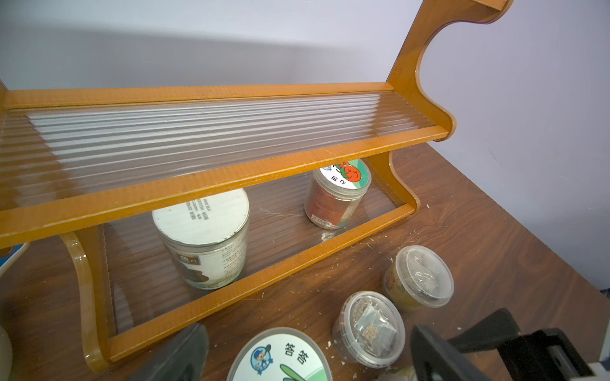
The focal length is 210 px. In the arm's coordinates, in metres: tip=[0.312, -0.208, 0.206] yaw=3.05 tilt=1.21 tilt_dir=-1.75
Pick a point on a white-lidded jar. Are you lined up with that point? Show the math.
White-lidded jar: at (201, 238)
Spot straight below the gripper: (275, 358)
Gap right in the image ≈ -0.074 m
Gap up in the image ≈ 0.075 m
Image right, in the arm's axes = (cos(yaw), sin(yaw)) = (cos(3.05), sin(3.05)) = (-0.996, 0.091)
Image up, in the arm's axes = (-sin(yaw), cos(yaw)) = (-0.091, -0.996)
Move = gap right × image right + gap up × image up = -0.074 × (-0.996, 0.091) + 0.075 × (-0.091, -0.996) = (0.067, -0.081) m
Goal = tip + move = (0.312, -0.208) + (0.067, -0.081) = (0.379, -0.289) m
Length of the move = √(0.067² + (-0.081)²) = 0.105 m
Lined up (within 0.02 m)? 0.105 ≥ 0.02, so no
